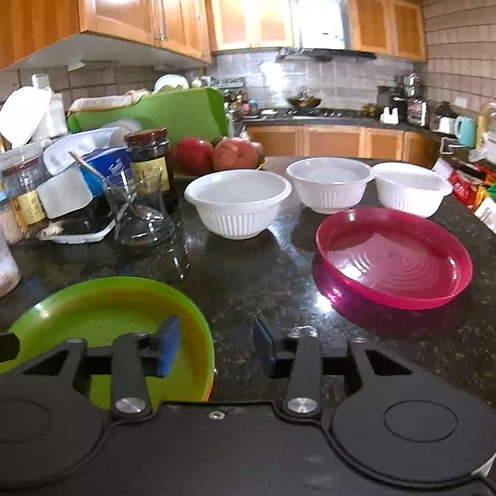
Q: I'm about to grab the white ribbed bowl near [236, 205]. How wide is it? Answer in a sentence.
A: The true width of the white ribbed bowl near [236, 205] is 9 centimetres.
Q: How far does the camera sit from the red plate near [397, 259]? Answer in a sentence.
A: The photo places the red plate near [397, 259] at a depth of 28 centimetres.
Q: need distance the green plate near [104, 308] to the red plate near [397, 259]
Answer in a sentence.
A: Going straight from the green plate near [104, 308] to the red plate near [397, 259] covers 31 centimetres.
